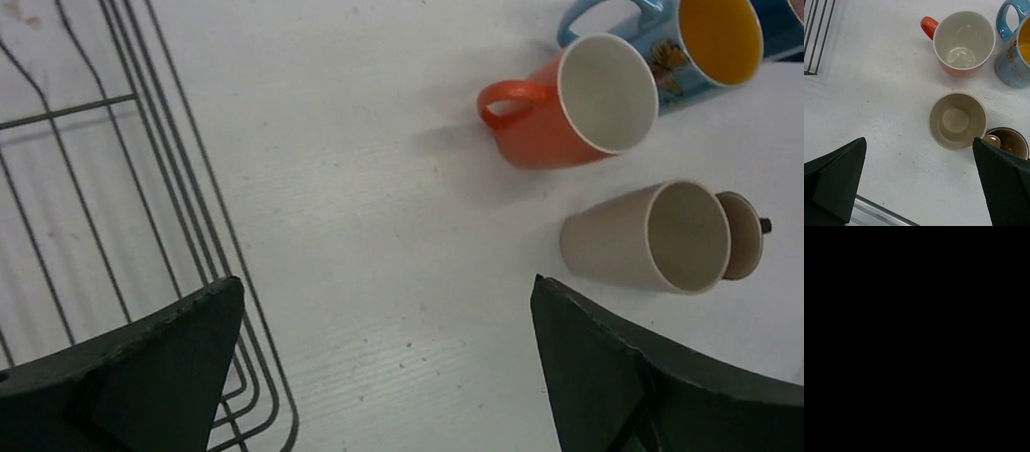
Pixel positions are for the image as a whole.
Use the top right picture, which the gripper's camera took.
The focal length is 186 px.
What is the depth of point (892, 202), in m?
0.365
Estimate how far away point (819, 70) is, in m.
0.394
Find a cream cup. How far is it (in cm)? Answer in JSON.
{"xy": [957, 121], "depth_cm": 34.1}
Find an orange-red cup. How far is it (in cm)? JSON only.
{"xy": [961, 44], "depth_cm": 33.5}
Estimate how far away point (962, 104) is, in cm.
30.3
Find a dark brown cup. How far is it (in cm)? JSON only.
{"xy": [1008, 142], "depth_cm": 28.8}
